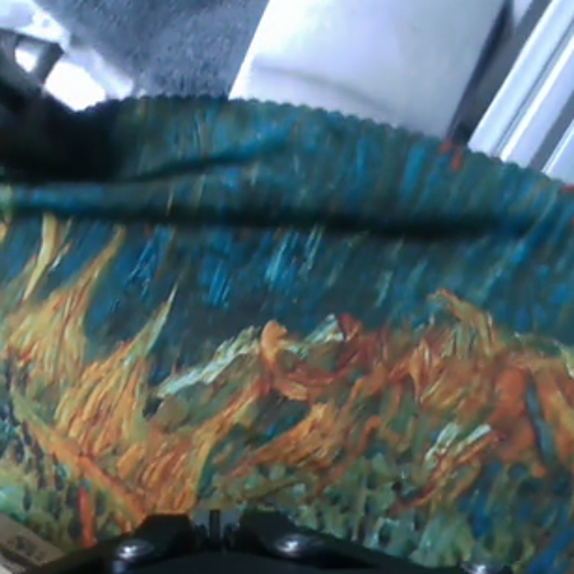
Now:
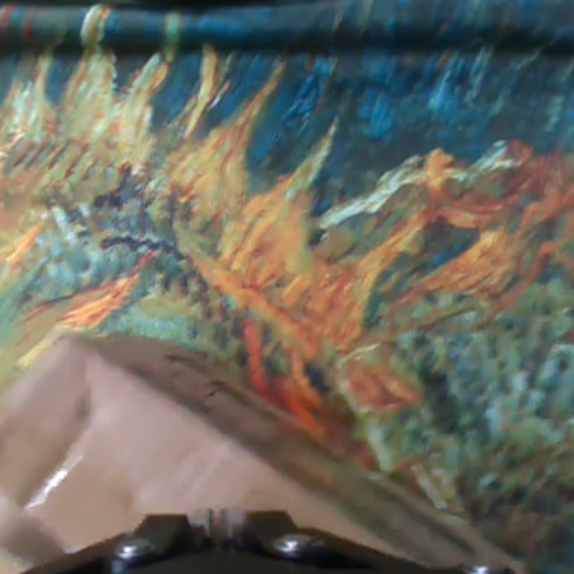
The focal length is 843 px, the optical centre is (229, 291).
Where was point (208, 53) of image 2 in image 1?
[48, 216]
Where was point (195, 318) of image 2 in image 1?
[28, 488]
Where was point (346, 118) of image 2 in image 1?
[186, 285]
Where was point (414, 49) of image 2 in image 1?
[249, 224]
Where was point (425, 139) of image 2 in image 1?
[261, 309]
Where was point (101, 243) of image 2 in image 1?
out of view
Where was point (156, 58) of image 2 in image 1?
out of view
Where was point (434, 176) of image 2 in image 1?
[269, 347]
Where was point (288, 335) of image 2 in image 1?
[122, 506]
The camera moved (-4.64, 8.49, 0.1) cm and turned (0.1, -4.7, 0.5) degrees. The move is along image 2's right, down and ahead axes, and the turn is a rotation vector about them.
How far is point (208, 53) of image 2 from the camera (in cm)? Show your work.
Same point in image 1: (48, 216)
Lens distortion: small
Without the rotation = (48, 216) rotated by (-0.1, 4.7, -0.5) degrees = (119, 220)
Disparity in y = 220 - 53 = 167 px
Pixels from centre = 220 - 291 = -71 px
Depth = (focal length × move down - pixels from centre × move ahead) / disparity = (843 × 8.49 - (-71) × 0.1) / 167 = (7157.07 - (-7.1)) / 167 = 7164.17 / 167 = 42.9 cm
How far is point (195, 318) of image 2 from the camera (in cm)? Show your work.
Same point in image 1: (28, 488)
Lens distortion: small
Without the rotation = (28, 488) rotated by (-0.1, 4.7, -0.5) degrees = (101, 488)
Disparity in y = 488 - 318 = 170 px
Pixels from centre = 488 - 291 = 197 px
Depth = (focal length × move down - pixels from centre × move ahead) / disparity = (843 × 8.49 - 197 × 0.1) / 170 = (7157.07 - 19.7) / 170 = 7137.37 / 170 = 42.0 cm
